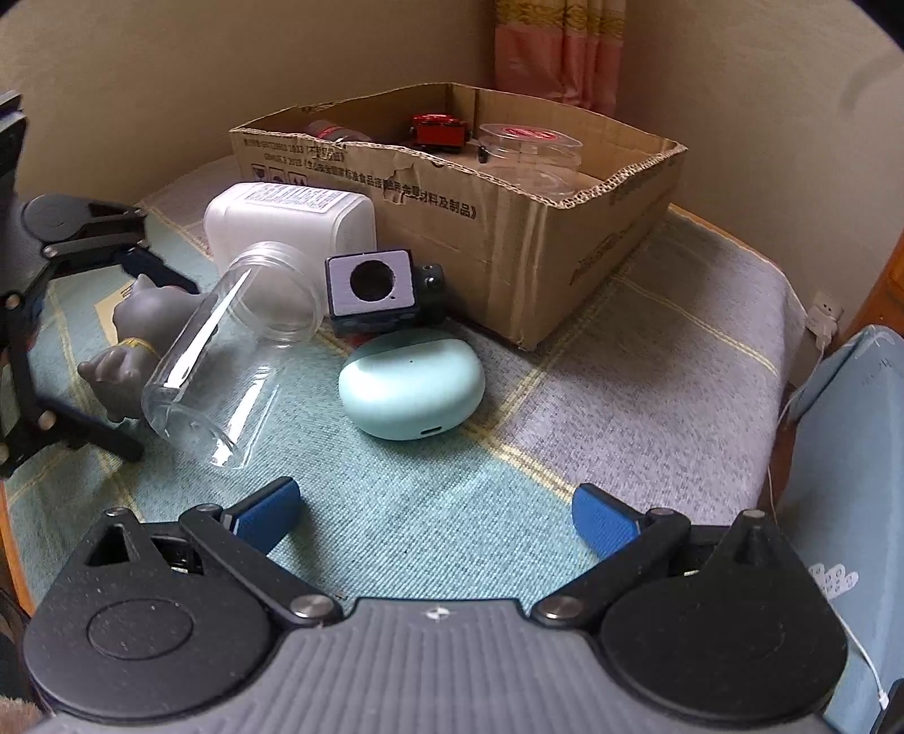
Q: For my lab report, what is the width of the mint green oval case at pixel <413, 390>? Tell me briefly.
A: Around 5.8 cm, I'd say.
Q: In this picture, how far from the camera is the mint green oval case at pixel <413, 390>? Tell me briefly.
A: About 15.5 cm from the camera.
